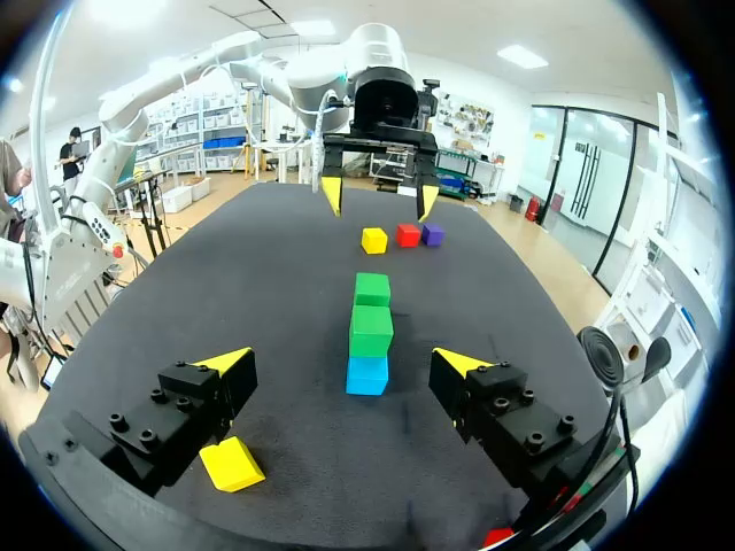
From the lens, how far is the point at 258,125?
368.4 centimetres

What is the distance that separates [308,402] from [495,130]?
5.15 m

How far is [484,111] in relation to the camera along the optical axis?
337.6 centimetres

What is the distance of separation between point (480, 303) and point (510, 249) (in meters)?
0.26

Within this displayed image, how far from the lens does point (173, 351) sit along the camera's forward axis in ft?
0.60

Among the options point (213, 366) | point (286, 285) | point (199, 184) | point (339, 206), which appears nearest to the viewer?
point (213, 366)

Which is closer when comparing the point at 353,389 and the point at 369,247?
the point at 353,389

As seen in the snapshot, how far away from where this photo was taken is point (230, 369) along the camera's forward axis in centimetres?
8.1

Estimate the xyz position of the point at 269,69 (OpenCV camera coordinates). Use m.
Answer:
(-0.193, -0.463, 0.402)

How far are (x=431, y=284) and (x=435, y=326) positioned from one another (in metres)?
0.08

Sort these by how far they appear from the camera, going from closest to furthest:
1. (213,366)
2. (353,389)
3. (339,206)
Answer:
(213,366)
(353,389)
(339,206)

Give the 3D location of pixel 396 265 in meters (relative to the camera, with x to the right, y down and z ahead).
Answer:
(0.067, -0.002, 0.360)

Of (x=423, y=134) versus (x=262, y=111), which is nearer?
(x=423, y=134)

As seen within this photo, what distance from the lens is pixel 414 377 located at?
20.1 centimetres

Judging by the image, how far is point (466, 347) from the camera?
0.23 meters

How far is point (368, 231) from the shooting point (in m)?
0.38

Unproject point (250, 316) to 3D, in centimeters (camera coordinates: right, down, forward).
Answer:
(-10.9, 5.3, 24.4)

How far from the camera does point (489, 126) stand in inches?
138.42

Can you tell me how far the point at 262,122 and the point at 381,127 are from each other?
4546 mm

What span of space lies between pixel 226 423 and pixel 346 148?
11.23 inches

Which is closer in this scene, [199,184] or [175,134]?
[199,184]

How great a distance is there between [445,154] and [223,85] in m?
4.27

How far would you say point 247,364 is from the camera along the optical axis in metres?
0.10
